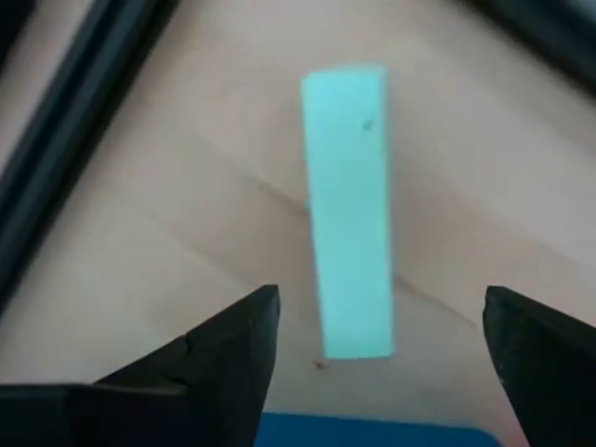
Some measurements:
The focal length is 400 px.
Operator: Depth-wise, which is further back, the surface at (438,152) or the surface at (375,415)?
Robot: The surface at (375,415)
Operator: What's the range from the camera to the surface at (482,230)?
Robot: About 17.3cm
Operator: Compute the depth of the surface at (569,307) in camera coordinates.
Robot: About 17.2cm
Operator: How far is the surface at (438,152) away from the surface at (375,415)?
Robot: About 13.1cm
